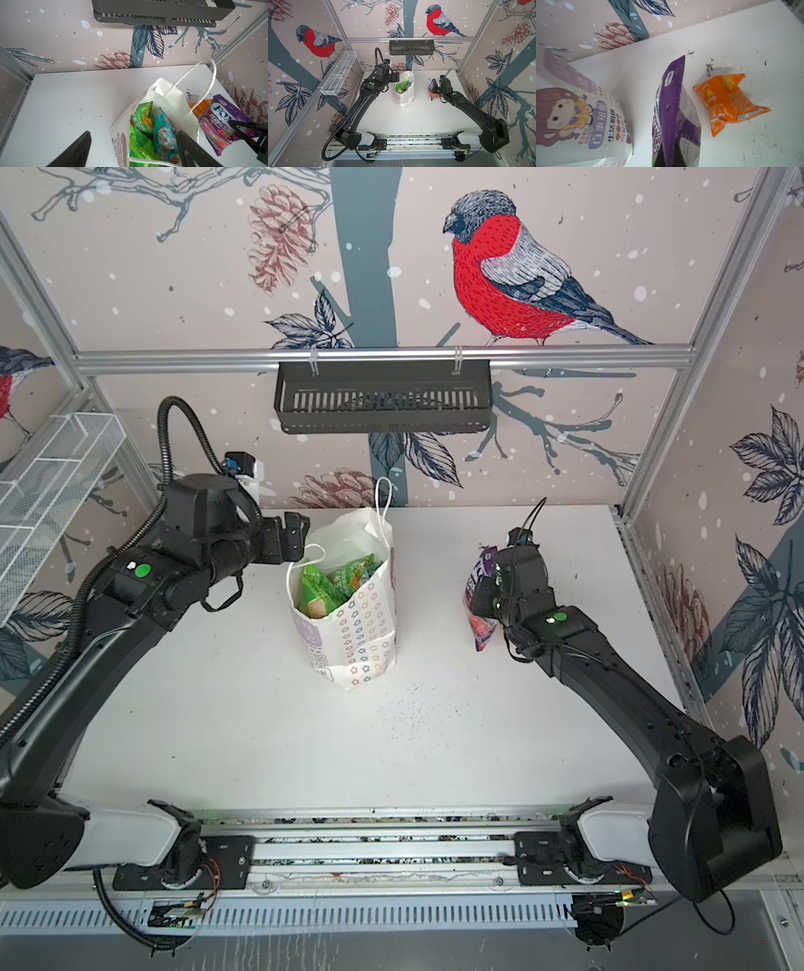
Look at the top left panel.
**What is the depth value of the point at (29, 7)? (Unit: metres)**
0.310 metres

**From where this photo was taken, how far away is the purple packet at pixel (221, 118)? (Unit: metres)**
0.302 metres

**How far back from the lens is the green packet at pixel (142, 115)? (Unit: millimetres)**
331 millimetres

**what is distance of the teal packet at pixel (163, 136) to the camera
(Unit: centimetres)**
25.2 centimetres

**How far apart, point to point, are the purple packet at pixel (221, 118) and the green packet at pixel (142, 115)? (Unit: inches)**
10.0 inches

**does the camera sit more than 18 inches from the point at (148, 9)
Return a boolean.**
False

